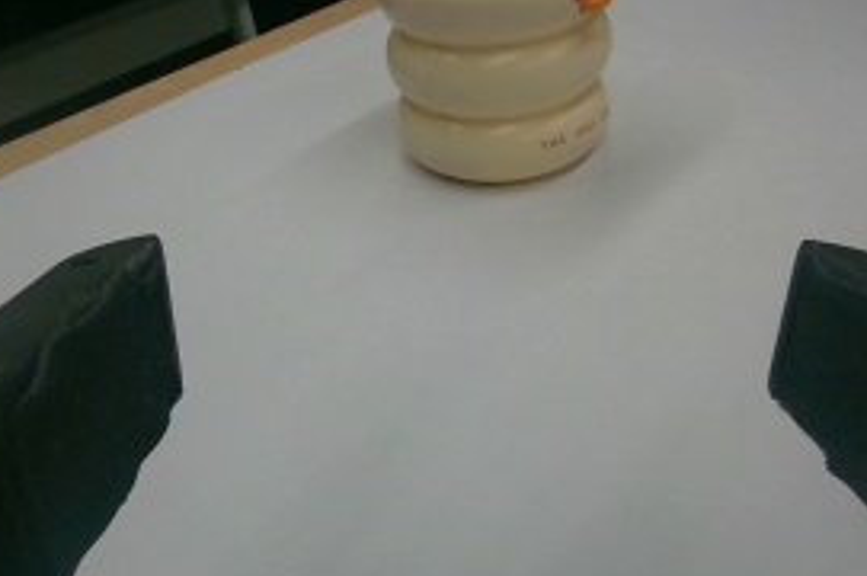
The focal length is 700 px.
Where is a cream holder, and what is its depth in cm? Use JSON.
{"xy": [494, 4], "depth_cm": 26.9}
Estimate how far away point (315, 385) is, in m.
0.242
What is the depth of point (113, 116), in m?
0.493
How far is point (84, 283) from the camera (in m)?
0.080
